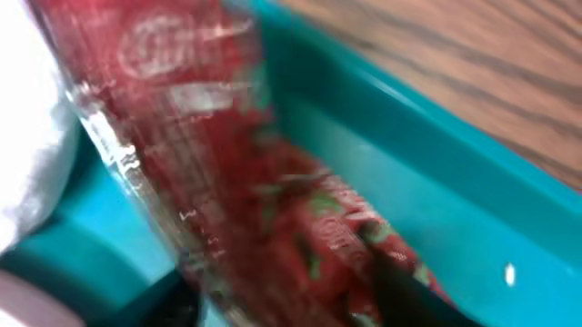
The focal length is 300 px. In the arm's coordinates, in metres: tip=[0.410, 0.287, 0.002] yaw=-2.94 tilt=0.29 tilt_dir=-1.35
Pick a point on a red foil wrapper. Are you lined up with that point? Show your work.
Red foil wrapper: at (274, 200)
Where the gripper would land: (287, 270)
Offset right in the image: about -0.003 m
Offset up in the image: about 0.026 m
Image right, in the arm's axes = (cos(yaw), sin(yaw)) = (cos(-2.94), sin(-2.94)) = (-0.980, -0.200)
Image up, in the arm's axes = (-sin(yaw), cos(yaw)) = (0.200, -0.980)
Move = offset right * image right + offset up * image up = -0.003 * (-0.980, -0.200) + 0.026 * (0.200, -0.980) = (0.008, -0.025) m
Target = tip + move = (0.410, 0.287) + (0.008, -0.025) = (0.418, 0.262) m
Length of the move = sqrt(0.008^2 + (-0.025)^2) = 0.026 m
Lined up (within 0.02 m)? 0.026 >= 0.02, so no
